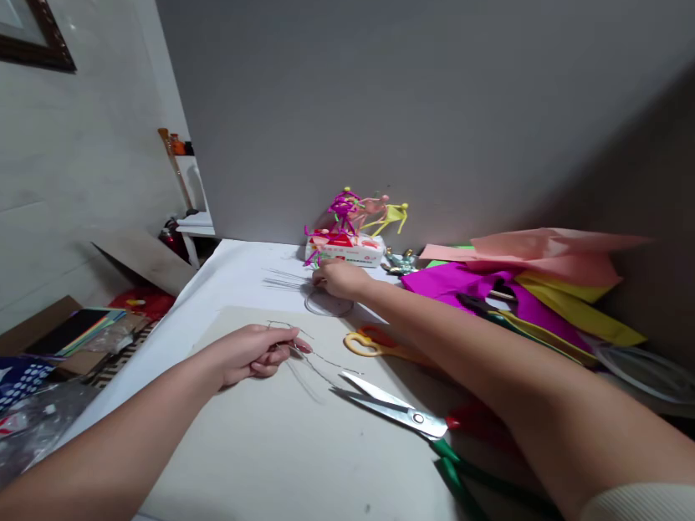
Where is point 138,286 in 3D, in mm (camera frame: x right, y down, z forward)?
(-1220, 201, 1316)

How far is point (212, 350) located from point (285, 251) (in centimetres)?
41.5

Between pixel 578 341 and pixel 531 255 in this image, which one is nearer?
pixel 578 341

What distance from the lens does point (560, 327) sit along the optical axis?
468mm

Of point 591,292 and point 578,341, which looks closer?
point 578,341

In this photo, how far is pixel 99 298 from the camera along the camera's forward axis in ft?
3.67

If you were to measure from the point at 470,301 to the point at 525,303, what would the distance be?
0.08 metres

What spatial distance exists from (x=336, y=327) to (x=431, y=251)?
332 mm

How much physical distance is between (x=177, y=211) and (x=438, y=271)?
1.95 metres

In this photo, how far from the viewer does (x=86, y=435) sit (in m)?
0.16

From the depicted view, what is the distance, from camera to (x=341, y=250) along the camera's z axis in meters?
0.56

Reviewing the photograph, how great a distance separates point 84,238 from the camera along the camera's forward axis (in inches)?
40.52

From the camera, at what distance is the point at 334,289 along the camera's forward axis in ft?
1.39

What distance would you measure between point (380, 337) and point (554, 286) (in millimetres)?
323

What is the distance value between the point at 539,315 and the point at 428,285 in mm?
167

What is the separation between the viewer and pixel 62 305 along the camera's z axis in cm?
94.9

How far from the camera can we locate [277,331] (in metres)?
0.30

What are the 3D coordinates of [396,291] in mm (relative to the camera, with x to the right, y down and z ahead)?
(62, 56, 370)

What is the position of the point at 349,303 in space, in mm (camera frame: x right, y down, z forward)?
(-1, 104, 476)

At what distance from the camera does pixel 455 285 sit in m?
0.53
